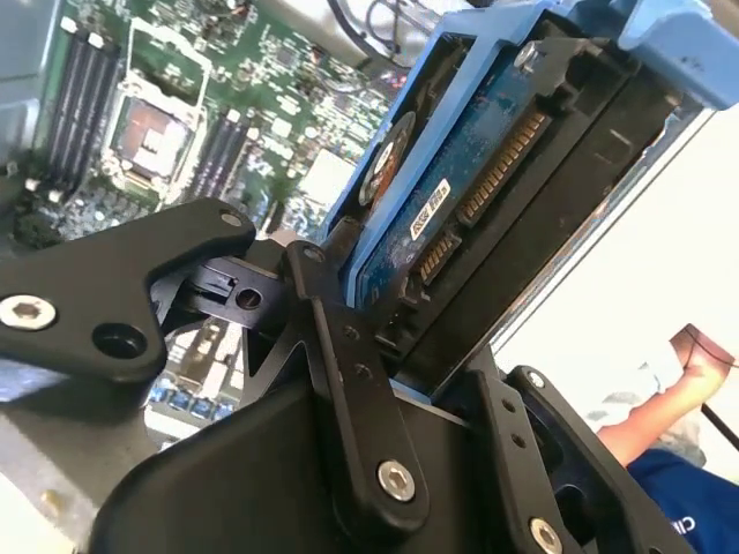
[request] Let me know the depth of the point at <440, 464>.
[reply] I'd estimate 80mm.
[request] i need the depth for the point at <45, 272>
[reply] Close to 68mm.
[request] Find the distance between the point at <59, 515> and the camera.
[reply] About 56mm from the camera.
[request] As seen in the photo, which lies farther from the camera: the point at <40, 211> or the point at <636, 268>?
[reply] The point at <636, 268> is further away.
